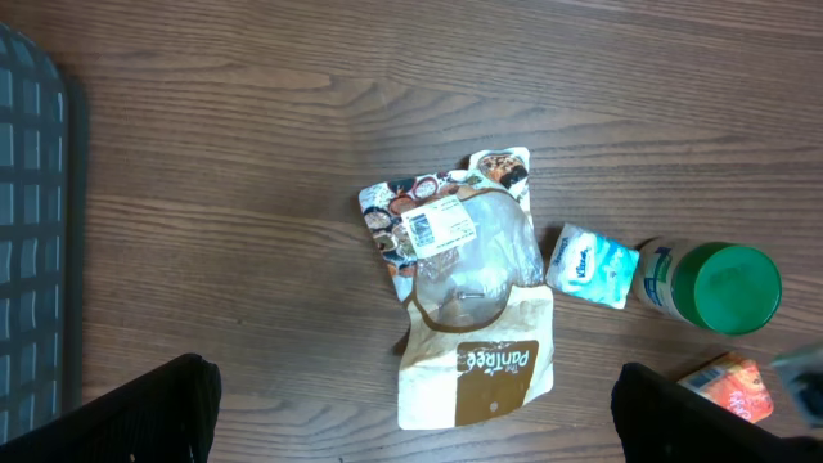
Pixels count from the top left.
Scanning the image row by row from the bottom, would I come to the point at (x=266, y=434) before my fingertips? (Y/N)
Y
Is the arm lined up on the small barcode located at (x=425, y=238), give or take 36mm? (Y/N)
N
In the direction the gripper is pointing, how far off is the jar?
~177mm
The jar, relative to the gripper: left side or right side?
right
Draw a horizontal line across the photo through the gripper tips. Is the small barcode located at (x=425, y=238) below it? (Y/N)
N
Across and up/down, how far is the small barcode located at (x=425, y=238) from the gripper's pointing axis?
9mm right, 71mm down
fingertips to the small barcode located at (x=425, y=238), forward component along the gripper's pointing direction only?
~211mm
